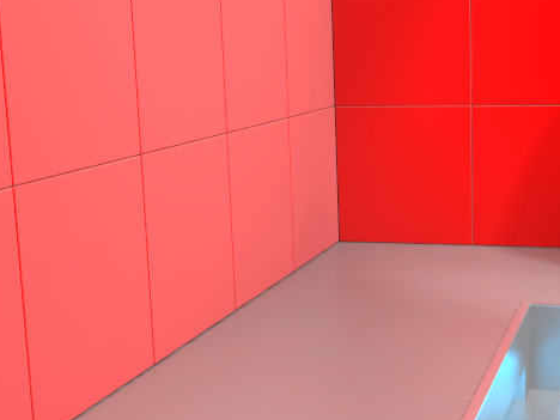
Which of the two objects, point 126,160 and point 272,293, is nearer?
point 126,160

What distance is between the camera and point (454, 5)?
364cm

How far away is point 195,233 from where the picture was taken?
2747 millimetres

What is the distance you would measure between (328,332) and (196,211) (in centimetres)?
46

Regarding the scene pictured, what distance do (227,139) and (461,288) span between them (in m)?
0.83

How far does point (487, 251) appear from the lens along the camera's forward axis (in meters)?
3.64

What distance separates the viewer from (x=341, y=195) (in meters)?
3.90

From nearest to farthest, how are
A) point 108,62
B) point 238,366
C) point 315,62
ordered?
point 108,62, point 238,366, point 315,62

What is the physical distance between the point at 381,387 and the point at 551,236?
5.13ft

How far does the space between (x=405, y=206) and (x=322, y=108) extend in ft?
1.54

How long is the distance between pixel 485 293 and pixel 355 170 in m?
0.94

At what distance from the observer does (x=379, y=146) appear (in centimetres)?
382

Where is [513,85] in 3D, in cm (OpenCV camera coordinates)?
(81, -43, 361)

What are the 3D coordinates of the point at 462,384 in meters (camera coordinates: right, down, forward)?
(0.40, 0.38, 2.29)

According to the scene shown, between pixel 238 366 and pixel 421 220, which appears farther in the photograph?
pixel 421 220

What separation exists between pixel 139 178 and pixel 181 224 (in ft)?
0.81

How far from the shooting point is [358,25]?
3.77m

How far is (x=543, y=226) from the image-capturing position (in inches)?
144

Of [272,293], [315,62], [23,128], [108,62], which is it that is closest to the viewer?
[23,128]

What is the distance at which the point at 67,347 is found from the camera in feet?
7.17

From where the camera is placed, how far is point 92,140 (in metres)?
2.26

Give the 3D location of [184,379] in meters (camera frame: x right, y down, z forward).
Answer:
(-0.21, 0.38, 2.43)

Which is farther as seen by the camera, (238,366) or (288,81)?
(288,81)
